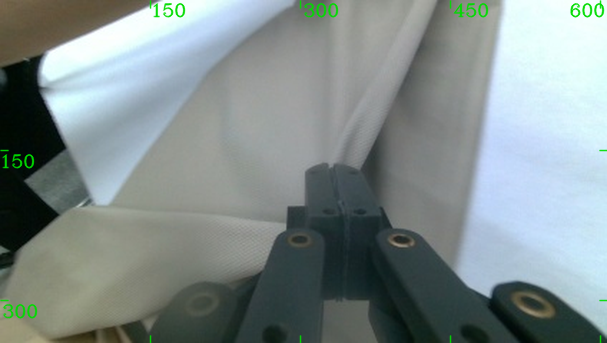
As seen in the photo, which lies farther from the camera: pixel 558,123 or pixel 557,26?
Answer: pixel 557,26
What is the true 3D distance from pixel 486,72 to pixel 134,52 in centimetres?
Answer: 32.5 cm
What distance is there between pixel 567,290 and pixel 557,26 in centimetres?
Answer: 16.0 cm
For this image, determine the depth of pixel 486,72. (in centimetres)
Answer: 17.8 cm
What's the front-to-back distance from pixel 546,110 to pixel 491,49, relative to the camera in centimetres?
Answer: 2.9 cm
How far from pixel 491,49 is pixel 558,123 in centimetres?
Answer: 6.2 cm
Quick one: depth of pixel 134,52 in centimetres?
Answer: 32.3 cm
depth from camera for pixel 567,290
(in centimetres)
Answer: 11.5 cm
